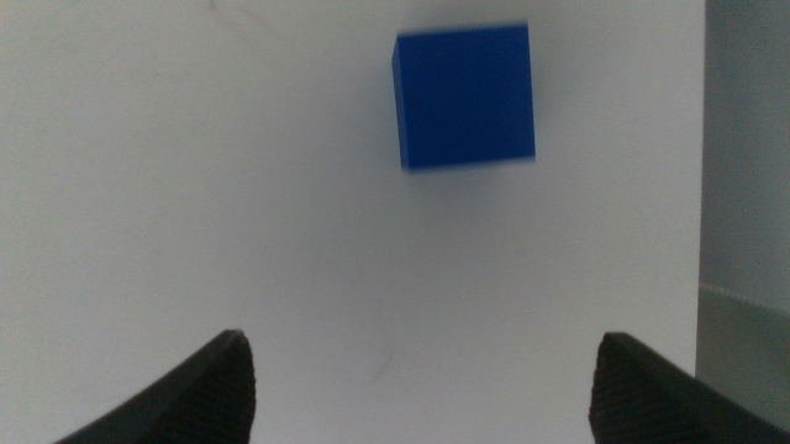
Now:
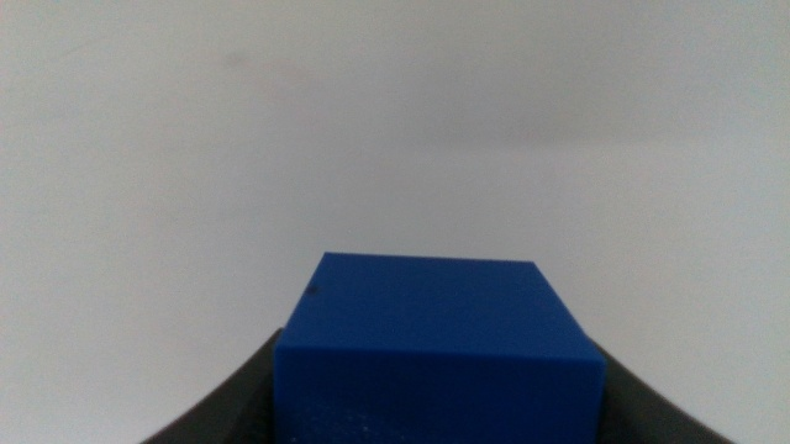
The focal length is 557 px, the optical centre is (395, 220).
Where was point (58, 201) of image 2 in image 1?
[16, 140]
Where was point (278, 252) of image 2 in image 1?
[210, 189]
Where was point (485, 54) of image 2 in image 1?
[390, 23]
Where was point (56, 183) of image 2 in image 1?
[14, 123]
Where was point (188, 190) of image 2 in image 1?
[131, 132]
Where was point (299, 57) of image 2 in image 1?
[231, 20]
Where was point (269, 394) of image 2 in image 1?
on the gripper
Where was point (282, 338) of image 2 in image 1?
on the gripper
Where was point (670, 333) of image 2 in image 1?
[550, 267]
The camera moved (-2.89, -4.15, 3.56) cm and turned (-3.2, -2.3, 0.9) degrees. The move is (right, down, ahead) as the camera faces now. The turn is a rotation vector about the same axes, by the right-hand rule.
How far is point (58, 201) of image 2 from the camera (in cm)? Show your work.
Same point in image 1: (16, 140)
Lens distortion: small
Without the rotation = (16, 140) rotated by (3.2, 2.3, -0.9) degrees = (43, 116)
Parallax in y = 116 − 201 = -85 px
Pixels from centre = 116 − 220 = -104 px
Depth = (focal length × move down − pixels from centre × move ahead) ÷ parallax = (557 × (-4.15) − (-104) × 3.56) ÷ (-85) = (-2311.55 − (-370.24)) ÷ (-85) = -1941.31 ÷ (-85) = 22.8 cm
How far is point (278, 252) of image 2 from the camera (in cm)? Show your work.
Same point in image 1: (210, 189)
Lens distortion: small
Without the rotation = (210, 189) rotated by (3.2, 2.3, -0.9) degrees = (233, 161)
Parallax in y = 161 − 252 = -91 px
Pixels from centre = 161 − 220 = -59 px
Depth = (focal length × move down − pixels from centre × move ahead) ÷ parallax = (557 × (-4.15) − (-59) × 3.56) ÷ (-91) = (-2311.55 − (-210.04)) ÷ (-91) = -2101.51 ÷ (-91) = 23.1 cm
